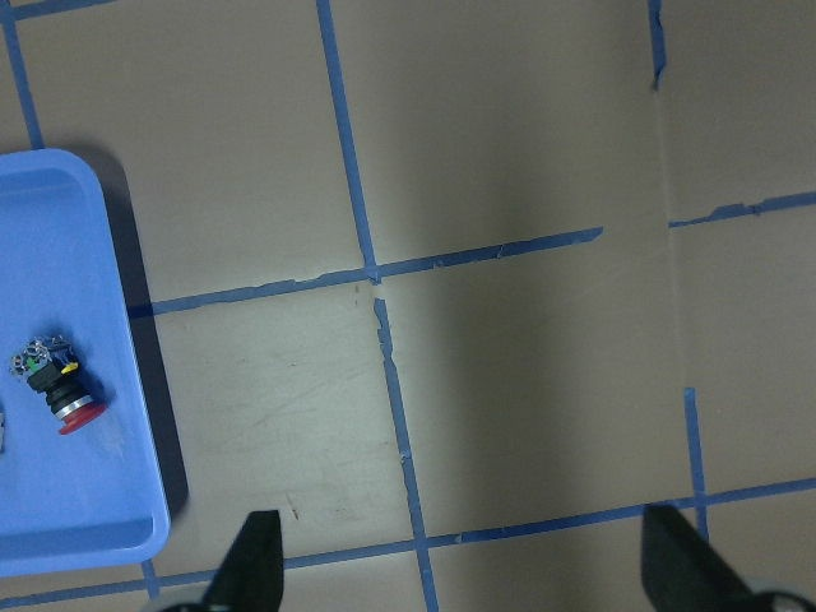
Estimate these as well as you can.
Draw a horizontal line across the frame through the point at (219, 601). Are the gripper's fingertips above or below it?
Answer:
Above.
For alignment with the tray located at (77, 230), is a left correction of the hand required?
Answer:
Yes.
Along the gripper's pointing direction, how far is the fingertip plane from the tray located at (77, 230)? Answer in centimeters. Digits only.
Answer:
31.8
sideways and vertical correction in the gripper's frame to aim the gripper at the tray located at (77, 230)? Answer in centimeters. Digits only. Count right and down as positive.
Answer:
(-27.8, -8.6)
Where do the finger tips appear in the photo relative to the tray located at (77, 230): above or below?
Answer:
Below.
